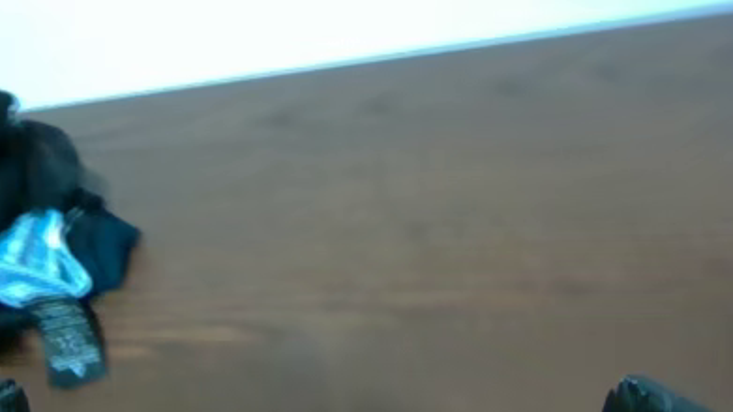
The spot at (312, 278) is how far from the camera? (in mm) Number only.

366

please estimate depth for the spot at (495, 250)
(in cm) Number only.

37.3

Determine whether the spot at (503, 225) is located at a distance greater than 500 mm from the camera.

no

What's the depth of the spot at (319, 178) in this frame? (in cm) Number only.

45.1

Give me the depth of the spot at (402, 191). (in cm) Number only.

42.9

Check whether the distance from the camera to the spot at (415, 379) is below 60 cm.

yes

